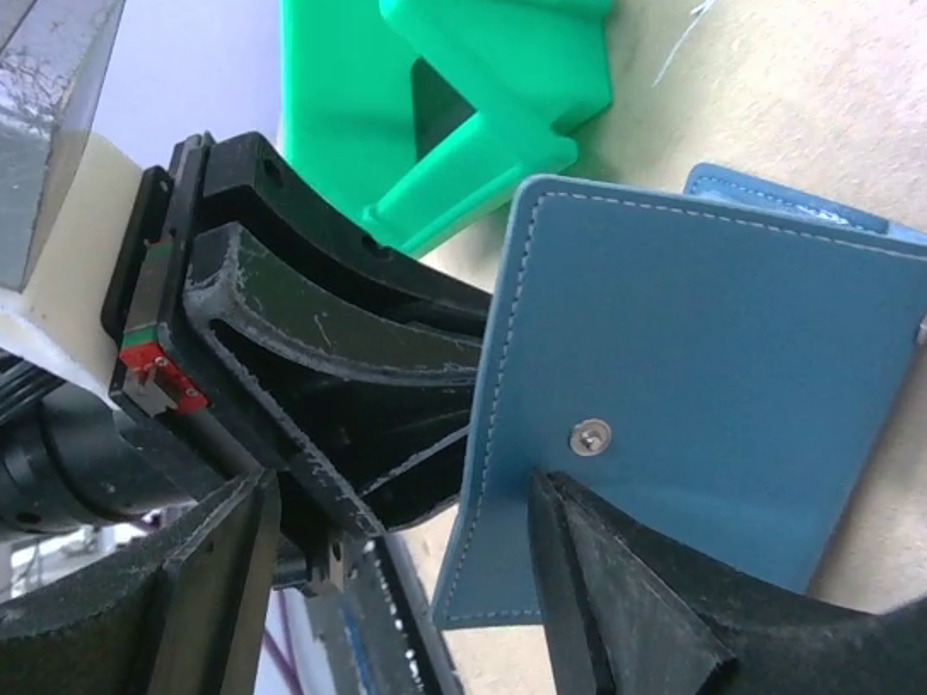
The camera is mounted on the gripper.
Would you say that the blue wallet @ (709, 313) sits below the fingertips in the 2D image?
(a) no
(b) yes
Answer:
a
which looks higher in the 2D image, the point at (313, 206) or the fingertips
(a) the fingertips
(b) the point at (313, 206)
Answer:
b
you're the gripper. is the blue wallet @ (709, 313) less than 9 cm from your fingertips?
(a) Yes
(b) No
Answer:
a
